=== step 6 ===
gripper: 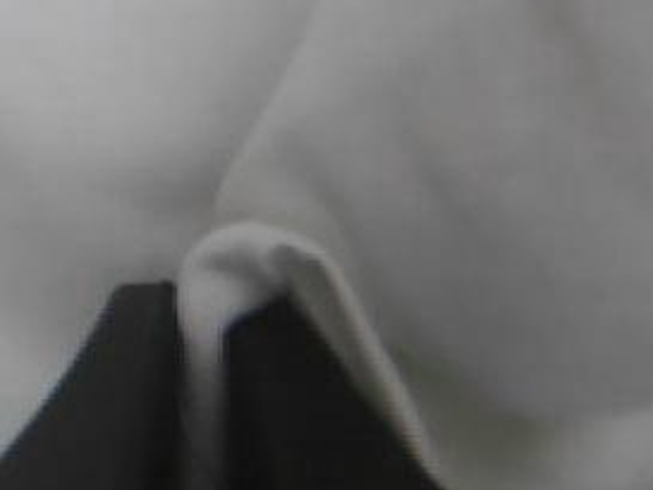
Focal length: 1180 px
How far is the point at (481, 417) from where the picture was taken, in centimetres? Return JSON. {"value_cm": 13.1}
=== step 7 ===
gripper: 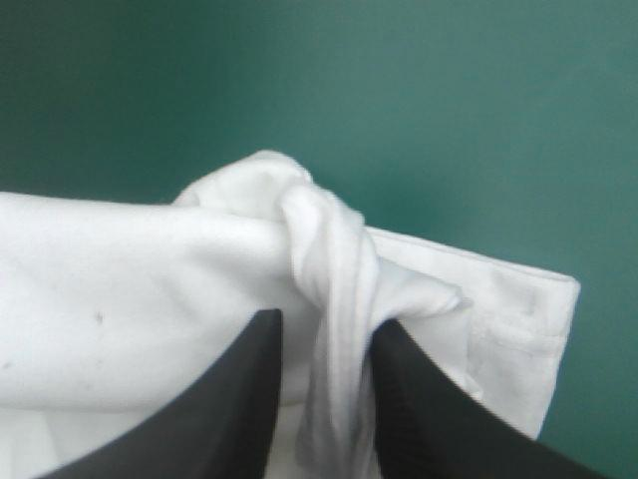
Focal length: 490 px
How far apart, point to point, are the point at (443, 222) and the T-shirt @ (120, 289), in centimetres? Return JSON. {"value_cm": 9.5}
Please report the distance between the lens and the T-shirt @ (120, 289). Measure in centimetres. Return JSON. {"value_cm": 13.2}
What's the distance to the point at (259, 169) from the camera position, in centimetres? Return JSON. {"value_cm": 13.3}
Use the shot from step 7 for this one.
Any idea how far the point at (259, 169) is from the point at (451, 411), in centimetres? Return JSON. {"value_cm": 8.0}
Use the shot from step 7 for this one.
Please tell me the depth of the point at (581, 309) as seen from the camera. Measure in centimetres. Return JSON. {"value_cm": 14.7}
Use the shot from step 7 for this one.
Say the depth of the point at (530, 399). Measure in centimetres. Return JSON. {"value_cm": 14.8}
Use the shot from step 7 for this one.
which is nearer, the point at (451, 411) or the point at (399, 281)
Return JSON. {"value": "point at (451, 411)"}
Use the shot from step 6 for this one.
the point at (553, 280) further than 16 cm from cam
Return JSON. {"value": false}
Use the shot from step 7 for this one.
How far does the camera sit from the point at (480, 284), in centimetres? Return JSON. {"value_cm": 14.8}
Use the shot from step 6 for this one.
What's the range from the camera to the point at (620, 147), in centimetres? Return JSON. {"value_cm": 11.5}
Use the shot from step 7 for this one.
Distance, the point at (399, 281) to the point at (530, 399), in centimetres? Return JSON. {"value_cm": 6.5}
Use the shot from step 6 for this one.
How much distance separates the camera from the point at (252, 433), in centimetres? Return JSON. {"value_cm": 9.8}
